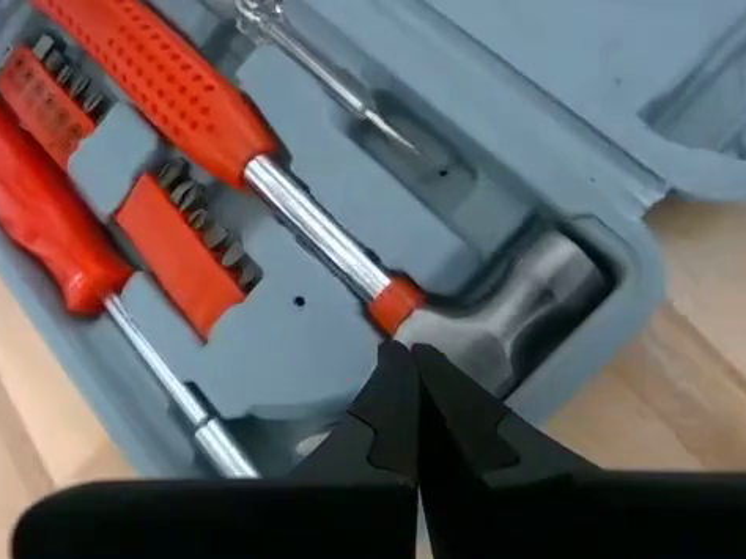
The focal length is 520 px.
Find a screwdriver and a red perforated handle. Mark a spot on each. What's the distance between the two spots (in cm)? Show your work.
Screwdriver: at (48, 221), depth: about 15.1 cm
Red perforated handle: at (188, 99), depth: about 13.5 cm
Difference across the image: about 5.6 cm
Depth difference = 15.1 - 13.5 = 1.6 cm
Total distance = sqrt(difference across the image^2 + depth difference^2) = sqrt(5.6^2 + 1.6^2) = 5.8 cm
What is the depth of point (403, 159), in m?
0.125
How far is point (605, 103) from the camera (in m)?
0.110
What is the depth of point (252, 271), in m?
0.132
